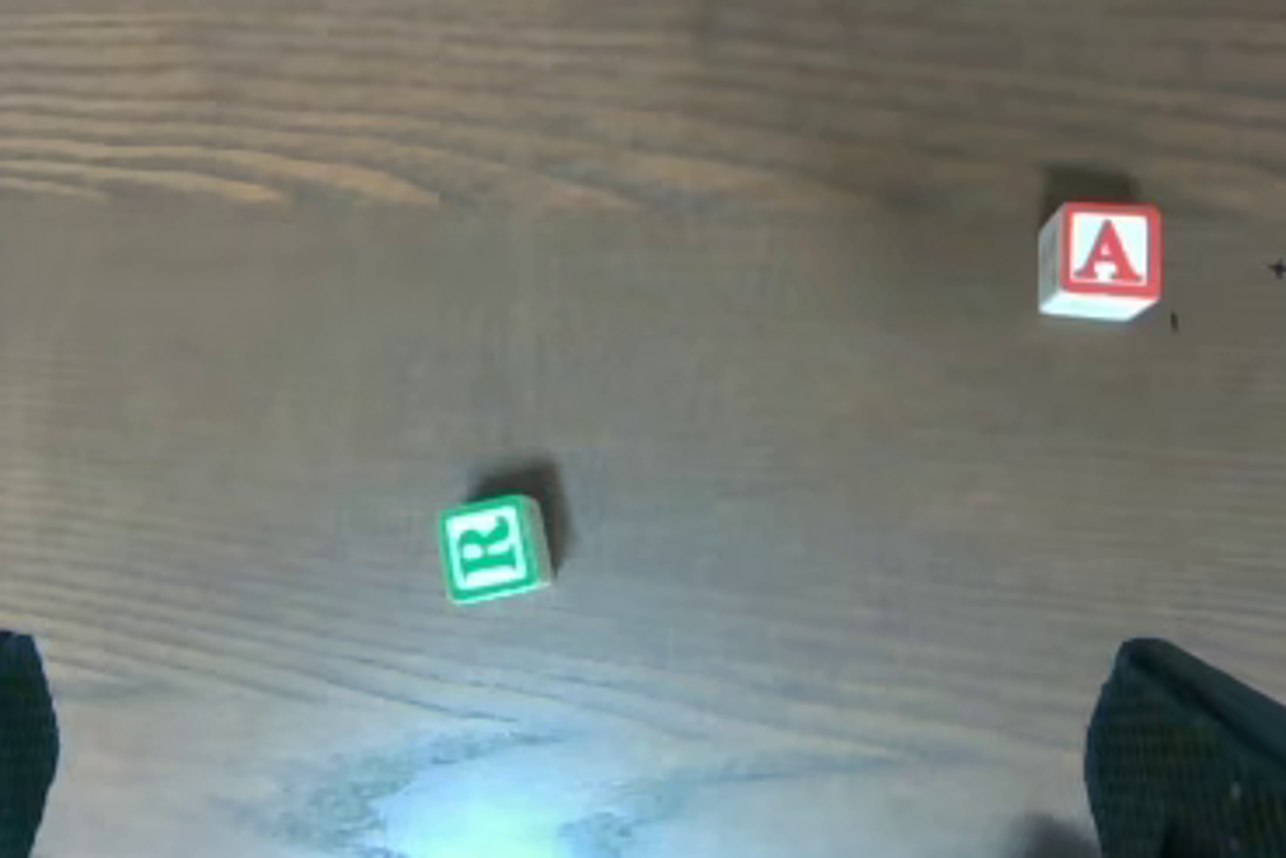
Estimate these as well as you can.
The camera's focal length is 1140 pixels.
How far off is the green-faced cube @ (496, 549) from whoever took this picture? Answer in a sentence.

It's about 36.3 cm away.

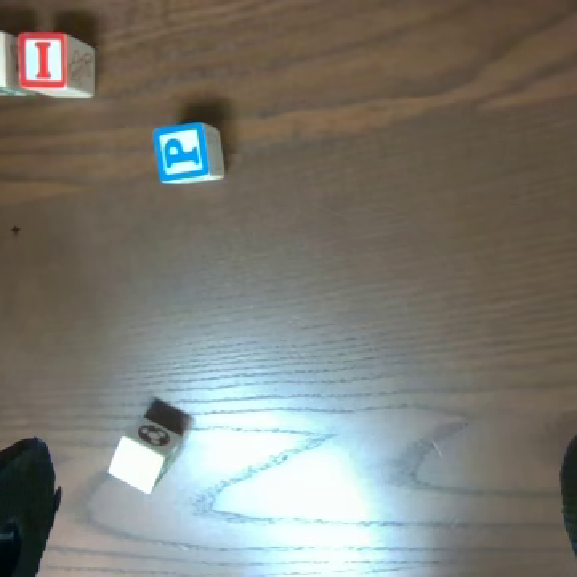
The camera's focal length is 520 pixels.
How far off is the pale cube @ (148, 446) from whoever took this picture? Answer in a sentence.

It's about 32.6 cm away.

